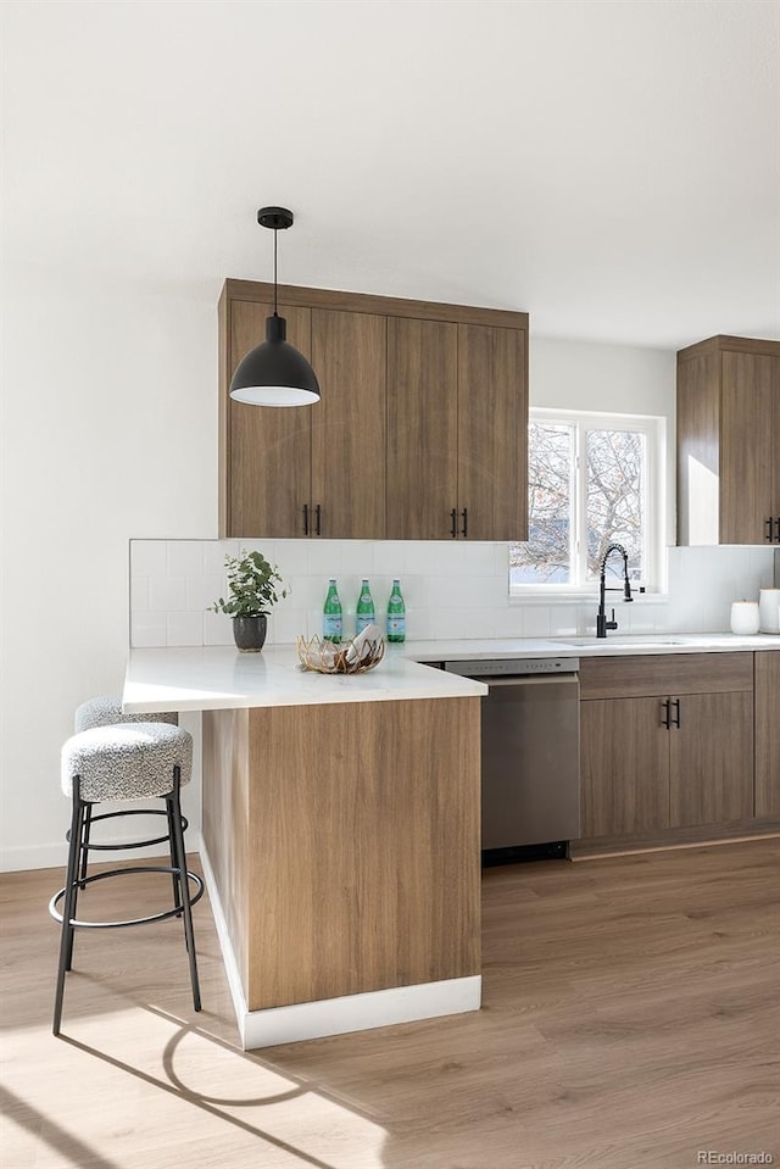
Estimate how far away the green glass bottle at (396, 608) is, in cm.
389.5
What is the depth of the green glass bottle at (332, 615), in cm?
381.4
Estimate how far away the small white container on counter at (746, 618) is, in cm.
446.5
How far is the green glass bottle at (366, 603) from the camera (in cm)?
387.3
